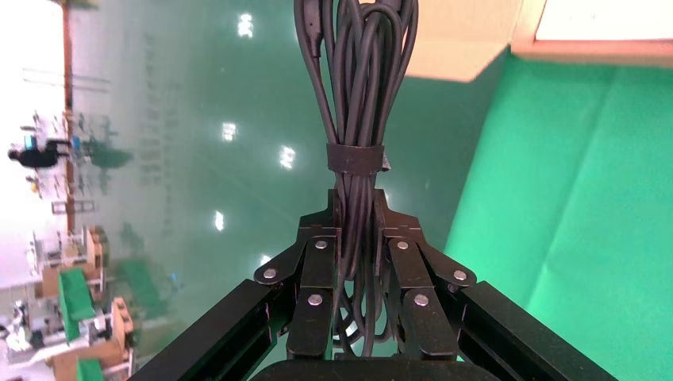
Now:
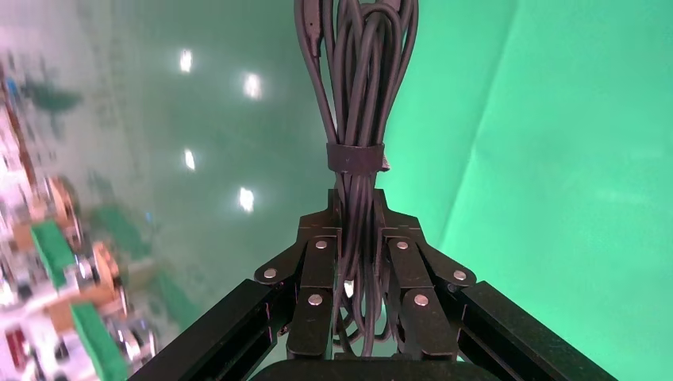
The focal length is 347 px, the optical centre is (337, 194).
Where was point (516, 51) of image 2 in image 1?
[593, 189]
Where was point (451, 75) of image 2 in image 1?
[525, 204]
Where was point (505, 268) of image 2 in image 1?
out of view
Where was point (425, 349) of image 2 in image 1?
on the gripper
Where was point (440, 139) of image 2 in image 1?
[515, 262]
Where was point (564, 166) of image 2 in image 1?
[659, 304]
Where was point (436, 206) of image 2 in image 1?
hidden
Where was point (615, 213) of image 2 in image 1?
out of view
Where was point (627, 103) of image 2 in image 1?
out of view
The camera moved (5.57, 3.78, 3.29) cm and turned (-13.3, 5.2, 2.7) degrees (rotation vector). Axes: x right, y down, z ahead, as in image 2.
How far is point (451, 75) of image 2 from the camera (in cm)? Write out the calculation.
Same point in image 1: (525, 204)
Lens distortion: small
With the camera's turn undone = (525, 204) rotated by (13.3, -5.2, -2.7) degrees = (488, 116)
Parallax in y = 116 - 75 = 41 px
Pixels from centre = 116 - 194 = -78 px
Depth = (focal length * move down - pixels from centre * move ahead) / parallax = (347 * 3.78 - (-78) * 3.29) / 41 = (1311.66 - (-256.62)) / 41 = 1568.28 / 41 = 38.3 cm
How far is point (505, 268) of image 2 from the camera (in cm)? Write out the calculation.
Same point in image 1: out of view, so can't triangulate
Depth ≈ 39.8 cm
